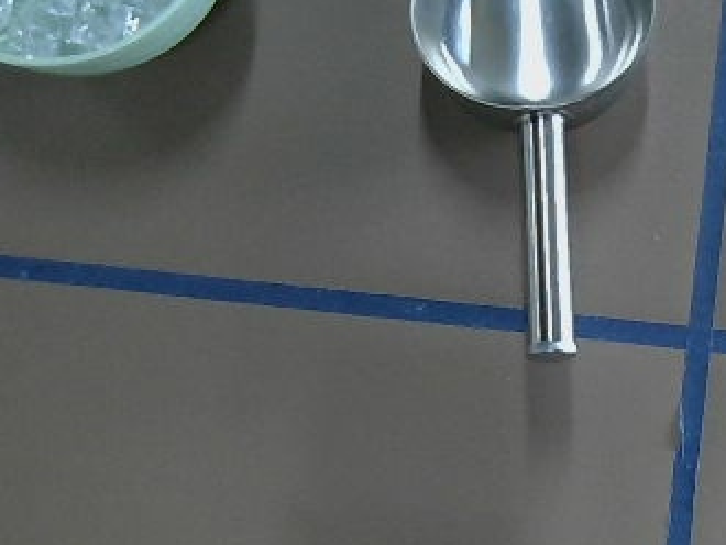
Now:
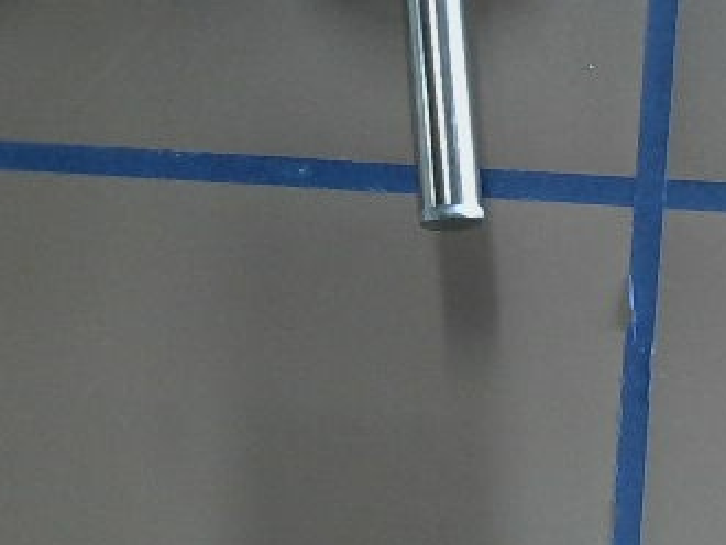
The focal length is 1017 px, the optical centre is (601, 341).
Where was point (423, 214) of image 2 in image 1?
[530, 348]
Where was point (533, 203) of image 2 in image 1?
[605, 343]
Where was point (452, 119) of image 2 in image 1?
[555, 277]
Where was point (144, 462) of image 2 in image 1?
[268, 543]
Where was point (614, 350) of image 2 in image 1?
[666, 466]
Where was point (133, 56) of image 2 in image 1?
[290, 212]
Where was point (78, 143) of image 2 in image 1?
[238, 278]
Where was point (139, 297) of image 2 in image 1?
[277, 405]
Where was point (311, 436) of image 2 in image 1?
[410, 527]
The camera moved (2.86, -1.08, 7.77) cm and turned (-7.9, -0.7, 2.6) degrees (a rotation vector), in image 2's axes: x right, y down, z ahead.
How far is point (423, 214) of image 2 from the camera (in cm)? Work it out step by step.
Match in image 1: (530, 348)
Lens distortion: small
Without the rotation = (530, 348) rotated by (7.9, 0.7, -2.6) degrees = (539, 210)
Shift in x = 539 - 423 = 116 px
Pixels from centre = 539 - 601 = -62 px
Depth = (focal length * move right - pixels from centre * move ahead) / shift = (1017 * 2.86 - (-62) * 7.77) / 116 = (2908.62 - (-481.74)) / 116 = 3390.36 / 116 = 29.2 cm
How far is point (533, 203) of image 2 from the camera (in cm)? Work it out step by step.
Match in image 1: (605, 343)
Lens distortion: small
Without the rotation = (605, 343) rotated by (7.9, 0.7, -2.6) degrees = (614, 201)
Shift in x = 614 - 533 = 81 px
Pixels from centre = 614 - 601 = 13 px
Depth = (focal length * move right - pixels from centre * move ahead) / shift = (1017 * 2.86 - 13 * 7.77) / 81 = (2908.62 - 101.01) / 81 = 2807.61 / 81 = 34.7 cm
